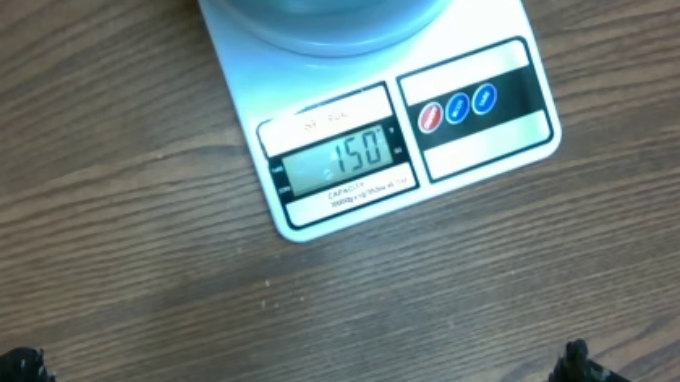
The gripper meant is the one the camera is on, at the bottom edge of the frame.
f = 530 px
Could you tell me how far to the left or right the display is from the fingers? Answer in a sentence. My estimate is 2.0 centimetres right.
Give the lateral move that would center the gripper on the scale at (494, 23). Tell me briefly. 9.4 centimetres right, roughly.
In its own camera frame, must the tool tip rise or drop to point straight at the scale? Answer in a sentence. It's up.
how far is the display in front of gripper along the direction its pointing
Tell me briefly. Approximately 17.3 centimetres.
i need the depth for the scale
Answer in a sentence. It's roughly 26.0 centimetres from the lens.
